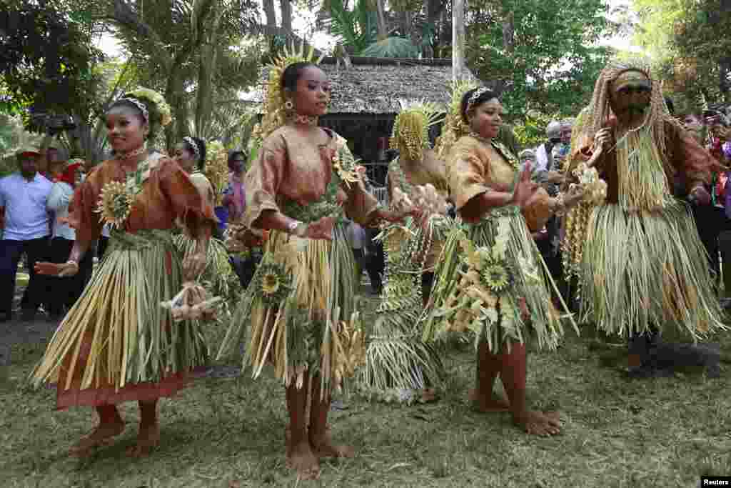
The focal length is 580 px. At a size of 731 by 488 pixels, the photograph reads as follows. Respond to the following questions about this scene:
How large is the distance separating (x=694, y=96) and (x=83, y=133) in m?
14.9

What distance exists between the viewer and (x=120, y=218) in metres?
2.74

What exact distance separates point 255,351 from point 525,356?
1.36 meters

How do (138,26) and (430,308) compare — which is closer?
(430,308)

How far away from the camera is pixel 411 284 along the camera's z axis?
3842 millimetres

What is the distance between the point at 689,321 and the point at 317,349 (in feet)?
8.06

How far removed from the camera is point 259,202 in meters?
2.33

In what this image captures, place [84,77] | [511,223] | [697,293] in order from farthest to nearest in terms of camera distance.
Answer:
[84,77] → [697,293] → [511,223]

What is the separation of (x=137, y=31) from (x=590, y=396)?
12.7 meters

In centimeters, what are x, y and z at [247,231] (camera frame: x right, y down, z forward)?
(-56, -6, 275)

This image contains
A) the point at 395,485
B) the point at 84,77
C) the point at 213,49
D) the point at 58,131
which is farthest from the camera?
the point at 213,49

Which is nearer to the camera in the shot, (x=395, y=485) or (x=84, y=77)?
(x=395, y=485)

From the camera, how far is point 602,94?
390cm

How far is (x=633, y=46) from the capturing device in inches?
679

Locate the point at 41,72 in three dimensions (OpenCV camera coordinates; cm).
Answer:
(-306, -162, 550)

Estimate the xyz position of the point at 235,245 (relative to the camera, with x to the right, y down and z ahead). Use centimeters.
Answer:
(-65, 1, 290)

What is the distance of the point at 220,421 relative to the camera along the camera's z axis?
333 cm

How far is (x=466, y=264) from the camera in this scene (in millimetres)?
3039

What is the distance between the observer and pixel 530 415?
3037 mm

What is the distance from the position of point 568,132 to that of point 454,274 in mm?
3874

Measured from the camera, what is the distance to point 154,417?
2955mm

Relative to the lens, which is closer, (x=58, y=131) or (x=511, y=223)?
(x=511, y=223)

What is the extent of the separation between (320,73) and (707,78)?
47.5 feet
